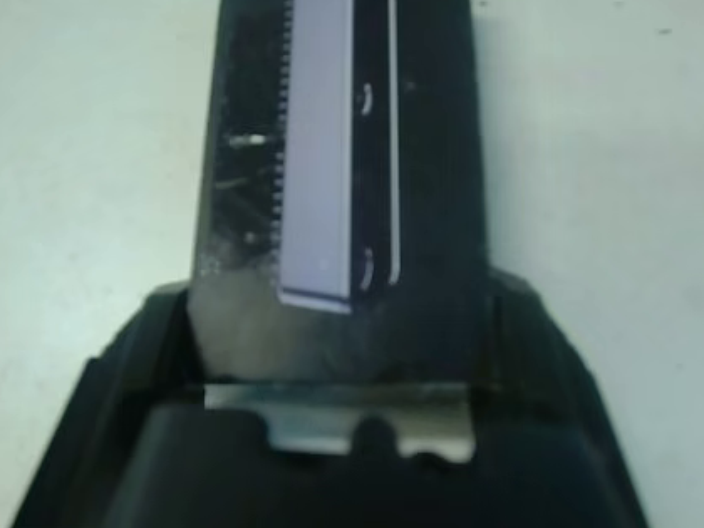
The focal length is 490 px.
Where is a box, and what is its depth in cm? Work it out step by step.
Pixel: (339, 272)
Edges: (205, 152), (480, 152)
Size in the image = 480 - 205 = 275 px
Actual size: about 5.6 cm
Depth = focal length * actual size / size in the image = 490 * 5.6 / 275 = 10.0 cm
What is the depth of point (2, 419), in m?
0.128
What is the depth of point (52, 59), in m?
0.155
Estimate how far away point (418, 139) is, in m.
0.098
